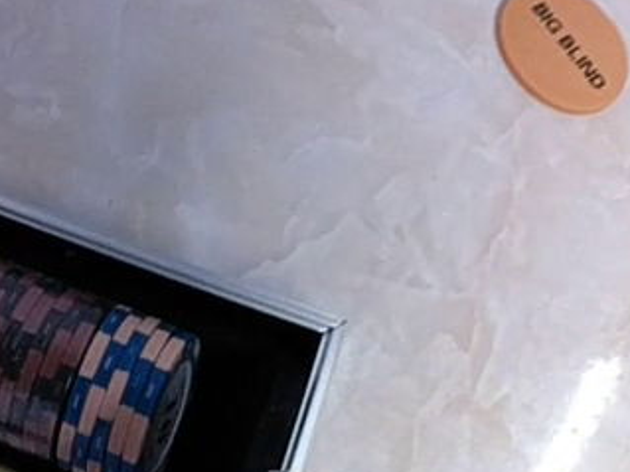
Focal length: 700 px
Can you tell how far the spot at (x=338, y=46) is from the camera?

20.7 cm

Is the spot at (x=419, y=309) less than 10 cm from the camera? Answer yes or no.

No

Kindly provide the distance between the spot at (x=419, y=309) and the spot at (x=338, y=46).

8.2 cm

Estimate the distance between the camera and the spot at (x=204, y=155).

19.2 cm

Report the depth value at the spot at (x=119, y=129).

19.0 cm

